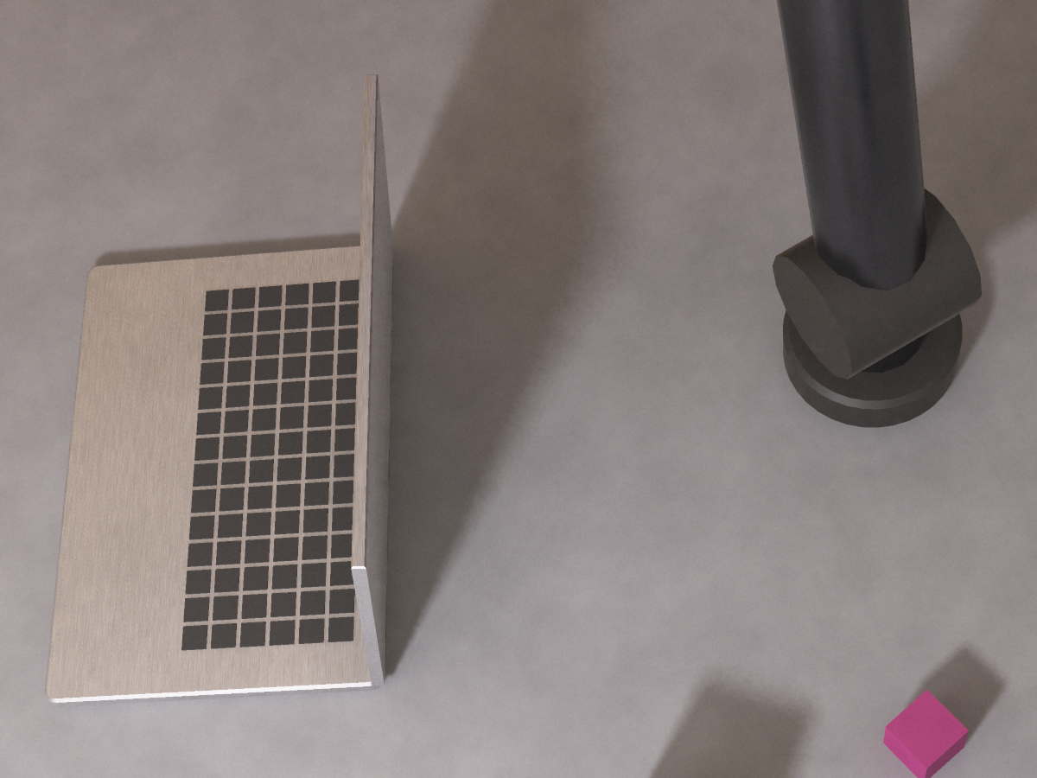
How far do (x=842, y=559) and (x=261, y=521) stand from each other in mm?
376

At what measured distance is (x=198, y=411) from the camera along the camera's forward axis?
4.318 ft

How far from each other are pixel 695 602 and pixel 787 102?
383mm

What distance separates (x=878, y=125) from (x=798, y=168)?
1.006 feet

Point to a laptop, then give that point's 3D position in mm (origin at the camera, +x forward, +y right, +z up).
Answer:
(231, 472), at (1291, -191, -55)

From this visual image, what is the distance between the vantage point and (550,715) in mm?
1202

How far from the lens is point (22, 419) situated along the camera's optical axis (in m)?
1.344

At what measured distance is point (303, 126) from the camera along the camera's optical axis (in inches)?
56.15

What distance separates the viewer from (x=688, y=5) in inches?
56.40

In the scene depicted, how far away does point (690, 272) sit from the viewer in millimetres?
1331

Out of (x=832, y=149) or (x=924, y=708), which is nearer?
(x=832, y=149)

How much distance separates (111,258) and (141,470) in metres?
0.180

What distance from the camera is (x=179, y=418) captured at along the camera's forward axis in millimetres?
1315

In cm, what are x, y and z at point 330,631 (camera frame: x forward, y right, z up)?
(123.1, -11.9, -15.3)

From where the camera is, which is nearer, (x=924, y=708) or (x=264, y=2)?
(x=924, y=708)

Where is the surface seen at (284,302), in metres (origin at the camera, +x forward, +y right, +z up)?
(1.346, -0.162, 0.059)

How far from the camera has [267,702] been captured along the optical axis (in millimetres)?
1229

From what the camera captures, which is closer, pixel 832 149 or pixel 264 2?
pixel 832 149
